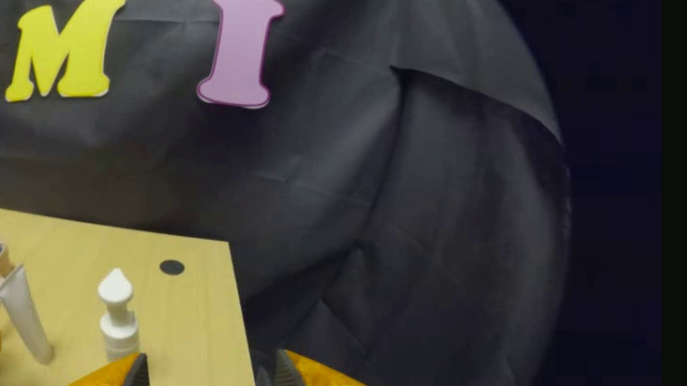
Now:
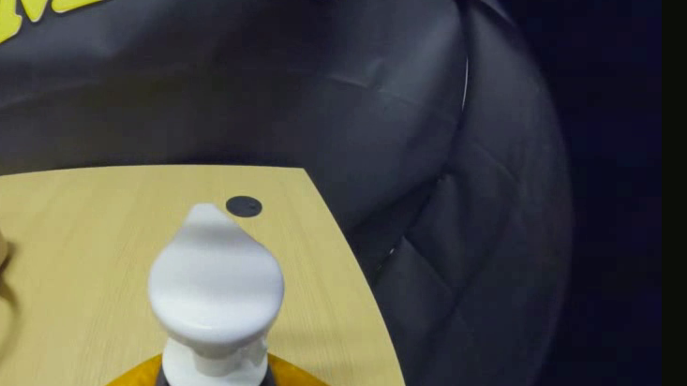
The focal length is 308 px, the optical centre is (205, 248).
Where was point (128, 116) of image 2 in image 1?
[103, 188]
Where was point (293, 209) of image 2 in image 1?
[207, 273]
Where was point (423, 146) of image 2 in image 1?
[334, 226]
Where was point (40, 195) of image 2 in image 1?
[30, 239]
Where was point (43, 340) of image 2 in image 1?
[25, 336]
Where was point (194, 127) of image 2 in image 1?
[149, 203]
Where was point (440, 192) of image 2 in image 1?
[349, 263]
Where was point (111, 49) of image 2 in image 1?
[97, 135]
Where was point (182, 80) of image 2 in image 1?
[144, 167]
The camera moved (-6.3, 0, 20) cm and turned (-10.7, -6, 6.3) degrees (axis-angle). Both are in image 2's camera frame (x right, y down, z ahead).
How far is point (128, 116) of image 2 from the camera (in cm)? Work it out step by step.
In image 1: (103, 188)
Lens distortion: too large to triangulate
Estimated depth ≈ 53.0 cm
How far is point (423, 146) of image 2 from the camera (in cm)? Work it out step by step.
In image 1: (334, 226)
Lens distortion: too large to triangulate
Estimated depth ≈ 51.7 cm
